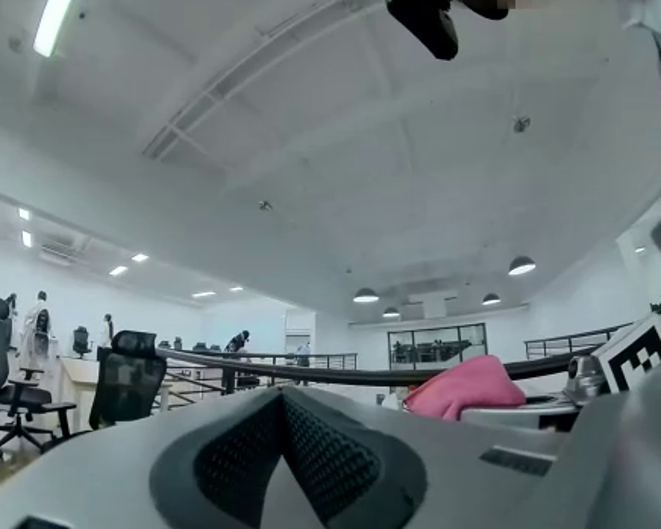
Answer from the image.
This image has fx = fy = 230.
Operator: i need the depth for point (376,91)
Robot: Looks like 85.2 inches.
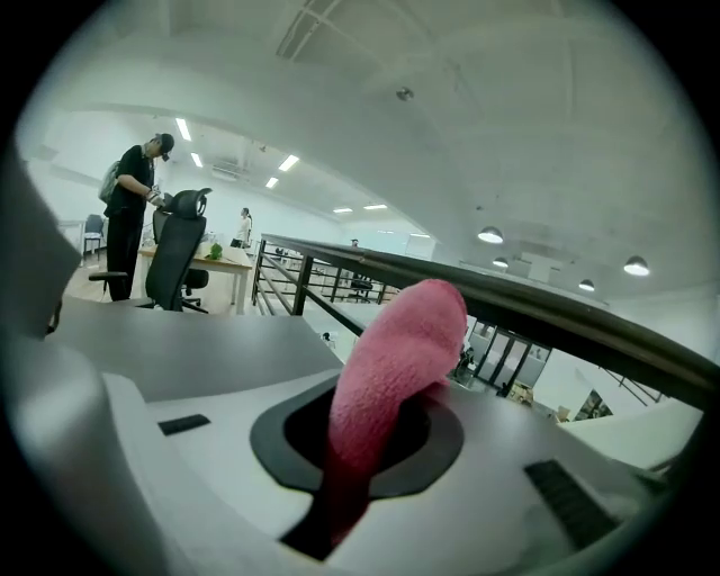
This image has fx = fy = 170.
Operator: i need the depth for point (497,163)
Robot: Looks like 87.6 inches.
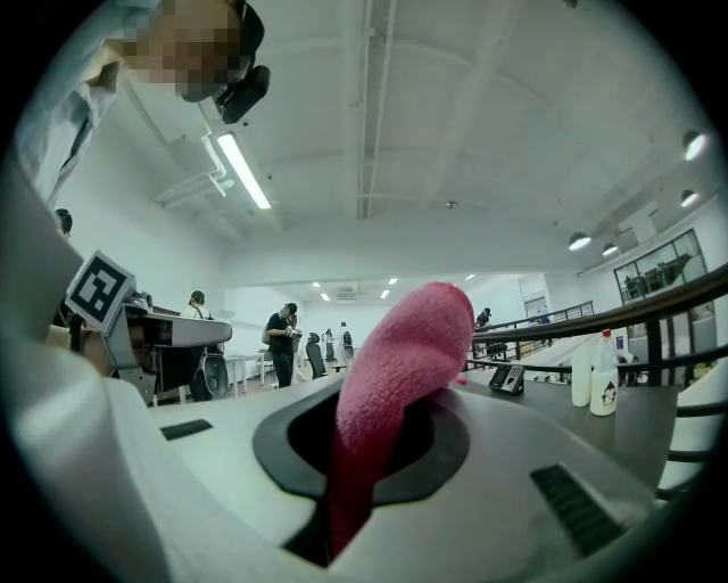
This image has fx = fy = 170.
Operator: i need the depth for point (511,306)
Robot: Looks like 176.7 inches.
